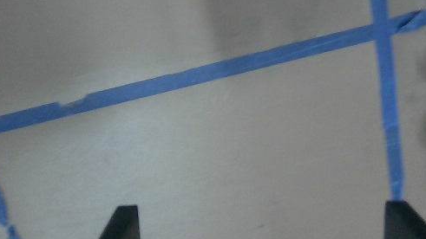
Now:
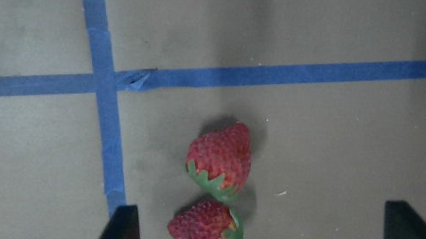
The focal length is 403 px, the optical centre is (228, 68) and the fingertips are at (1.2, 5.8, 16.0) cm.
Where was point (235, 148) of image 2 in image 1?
out of view
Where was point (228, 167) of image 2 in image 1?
out of view
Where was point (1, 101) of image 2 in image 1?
[300, 62]
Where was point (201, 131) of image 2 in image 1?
out of view
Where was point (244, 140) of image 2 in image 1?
out of view
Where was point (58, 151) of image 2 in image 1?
[344, 99]
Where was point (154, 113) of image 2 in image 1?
[421, 48]
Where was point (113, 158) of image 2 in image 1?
[389, 96]
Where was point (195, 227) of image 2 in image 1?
out of view
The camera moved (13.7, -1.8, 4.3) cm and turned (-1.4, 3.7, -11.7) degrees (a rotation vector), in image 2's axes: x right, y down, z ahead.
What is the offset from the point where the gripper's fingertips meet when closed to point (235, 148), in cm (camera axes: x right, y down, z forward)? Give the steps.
Match in image 1: out of view, so can't triangulate
Depth by eye ≈ 18.9 cm
Right of the camera = (x − centre x) × depth / focal length = (235 − 228) × 18.9 / 403 = 0.3 cm
Down from the camera = (y − centre y) × depth / focal length = (148 − 68) × 18.9 / 403 = 3.8 cm
Offset = (right, down, depth) − fingertips = (0.3, 3.8, 18.9) − (1.2, 5.8, 16.0) = (-0.9, -2.0, 2.9) cm
If I closed now, would that point be between the fingertips? no
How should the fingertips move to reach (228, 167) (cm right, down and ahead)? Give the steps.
Match in image 1: out of view, so can't triangulate
Depth by eye ≈ 18.4 cm
Right of the camera = (x − centre x) × depth / focal length = (228 − 228) × 18.4 / 403 = 0.0 cm
Down from the camera = (y − centre y) × depth / focal length = (167 − 68) × 18.4 / 403 = 4.5 cm
Offset = (right, down, depth) − fingertips = (0.0, 4.5, 18.4) − (1.2, 5.8, 16.0) = (-1.2, -1.3, 2.4) cm
If I closed now, would that point be between the fingertips? no
